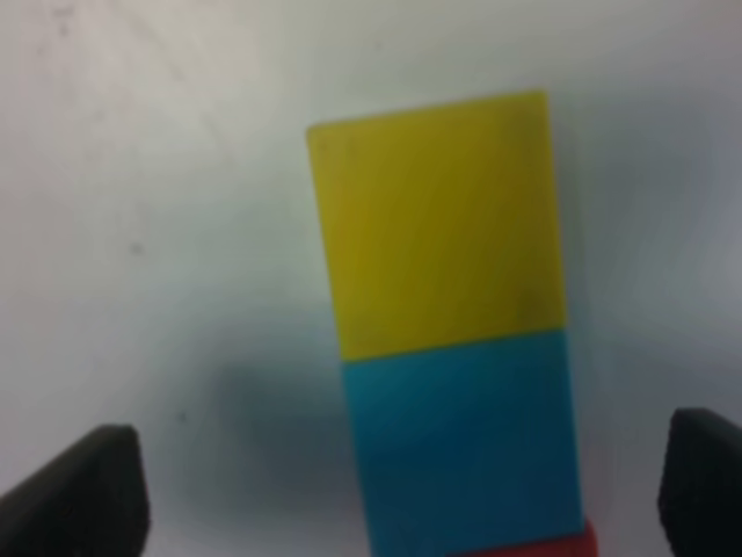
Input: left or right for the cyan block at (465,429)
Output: right
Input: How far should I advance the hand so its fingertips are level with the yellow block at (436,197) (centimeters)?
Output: ~2.7 cm
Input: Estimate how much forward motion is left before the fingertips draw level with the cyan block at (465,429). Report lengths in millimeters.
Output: ~17 mm
